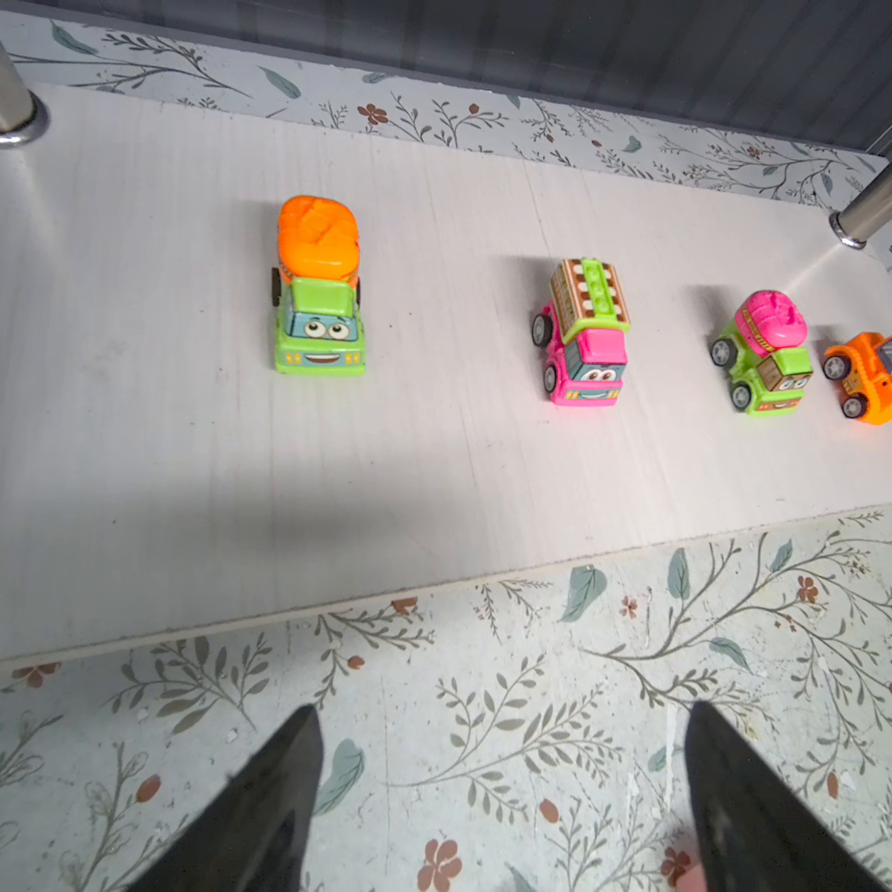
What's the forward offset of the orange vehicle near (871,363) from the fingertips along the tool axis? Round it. 19 cm.
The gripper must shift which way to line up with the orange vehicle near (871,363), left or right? Right.
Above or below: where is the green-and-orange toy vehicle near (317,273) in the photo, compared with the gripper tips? Above.
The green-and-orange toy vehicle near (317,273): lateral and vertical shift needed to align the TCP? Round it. Left 6 cm, up 6 cm.
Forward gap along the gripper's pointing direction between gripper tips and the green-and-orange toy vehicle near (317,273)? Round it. 11 cm.
